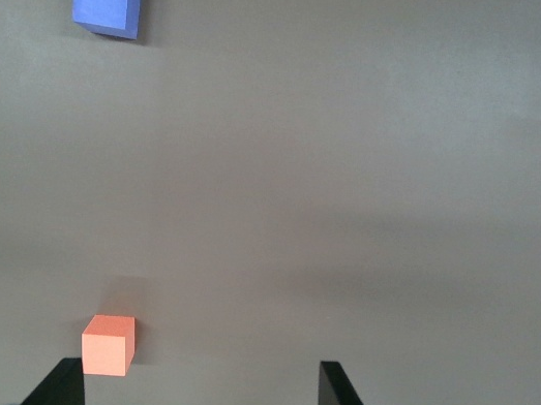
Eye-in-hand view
Which way is the purple block at 108,4 from the hand, and how far along each of the hand's axes (mm)?

124 millimeters left; 269 millimeters up; 314 millimeters forward

distance left right from fingers to the orange block at 109,345 (mm)?

155 millimeters left

Determine the axial distance between the fingertips and the orange block at 109,345. Use mm.

376 millimeters

